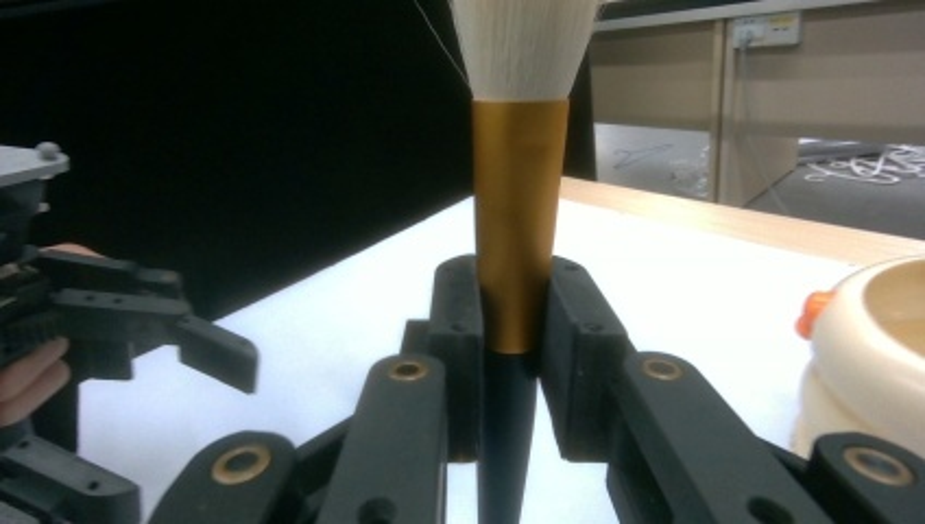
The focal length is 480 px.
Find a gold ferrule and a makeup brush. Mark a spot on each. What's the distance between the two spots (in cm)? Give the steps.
Gold ferrule: pixel (518, 127), depth ≈ 7.9 cm
Makeup brush: pixel (524, 38), depth ≈ 7.2 cm
Offset across the image ≈ 1.2 cm
Depth offset = 7.9 - 7.2 = 0.7 cm
Total distance = √(offset across the image² + depth offset²) = √(1.2² + 0.7²) = 1.4 cm
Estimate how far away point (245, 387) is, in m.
0.21
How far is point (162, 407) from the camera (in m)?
0.36
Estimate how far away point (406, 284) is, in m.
0.45
